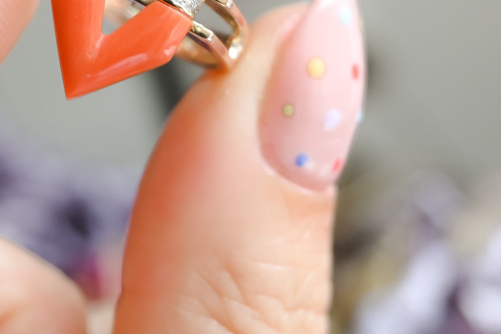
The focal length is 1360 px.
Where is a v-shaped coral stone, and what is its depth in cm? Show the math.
Pixel: (111, 48)
Edges: (51, 1), (168, 61)
Apparent span = sqrt((168 - 51)^2 + (61 - 1)^2) = 131 px
Physical span: about 1.1 cm
Depth = focal length * physical span / apparent span = 1360 * 1.1 / 131 = 11.4 cm
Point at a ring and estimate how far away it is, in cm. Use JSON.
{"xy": [127, 0], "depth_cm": 12.5}
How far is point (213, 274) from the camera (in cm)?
12.1
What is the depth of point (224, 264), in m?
0.121
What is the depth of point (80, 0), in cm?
11.7
